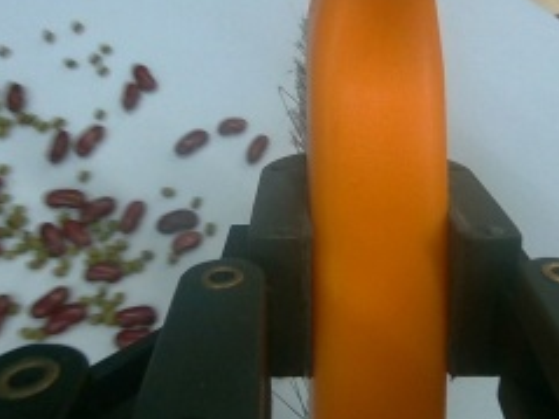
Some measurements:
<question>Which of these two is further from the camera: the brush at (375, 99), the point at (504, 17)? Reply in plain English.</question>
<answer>For the brush at (375, 99) versus the point at (504, 17), the deeper object is the point at (504, 17).</answer>
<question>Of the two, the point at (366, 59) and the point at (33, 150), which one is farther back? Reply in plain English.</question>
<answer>Between the point at (33, 150) and the point at (366, 59), the one that lies farther from the camera is the point at (33, 150).</answer>
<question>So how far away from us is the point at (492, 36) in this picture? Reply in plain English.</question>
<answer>The camera sees the point at (492, 36) at a depth of 28 centimetres.</answer>
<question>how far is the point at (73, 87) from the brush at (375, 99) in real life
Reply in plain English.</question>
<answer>The vector from the brush at (375, 99) to the point at (73, 87) has a length of 21 centimetres.</answer>
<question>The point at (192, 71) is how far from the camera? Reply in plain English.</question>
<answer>The camera sees the point at (192, 71) at a depth of 26 centimetres.</answer>
